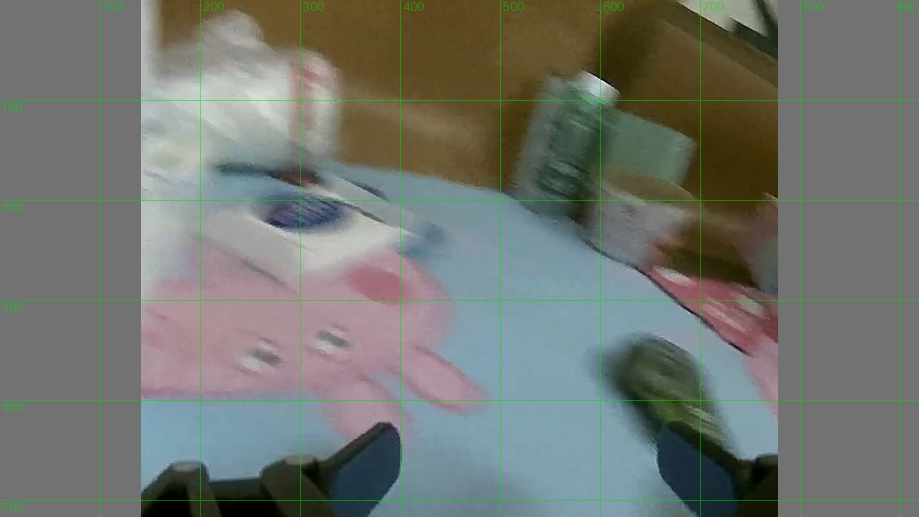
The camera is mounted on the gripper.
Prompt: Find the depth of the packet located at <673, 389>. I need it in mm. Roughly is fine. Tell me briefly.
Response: Roughly 215 mm.

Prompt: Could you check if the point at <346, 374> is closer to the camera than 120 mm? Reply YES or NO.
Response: NO.

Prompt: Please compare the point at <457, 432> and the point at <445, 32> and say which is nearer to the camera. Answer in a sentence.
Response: The point at <457, 432> is closer.

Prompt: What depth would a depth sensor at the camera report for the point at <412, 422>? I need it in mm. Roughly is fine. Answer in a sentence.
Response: That's 177 mm.

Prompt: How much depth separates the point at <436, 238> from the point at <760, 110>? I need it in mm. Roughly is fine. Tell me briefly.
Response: Looks like 185 mm.

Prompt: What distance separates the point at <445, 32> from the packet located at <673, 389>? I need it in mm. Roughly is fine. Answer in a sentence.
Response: My estimate is 345 mm.

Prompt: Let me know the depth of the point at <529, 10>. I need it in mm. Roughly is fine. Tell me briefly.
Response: Depth: 425 mm.

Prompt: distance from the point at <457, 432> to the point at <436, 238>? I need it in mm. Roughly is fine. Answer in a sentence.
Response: The distance is about 158 mm.

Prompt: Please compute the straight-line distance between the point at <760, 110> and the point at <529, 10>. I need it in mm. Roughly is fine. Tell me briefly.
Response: Just about 293 mm.

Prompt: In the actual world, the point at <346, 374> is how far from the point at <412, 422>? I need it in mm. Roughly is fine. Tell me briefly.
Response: Roughly 32 mm in a straight line.

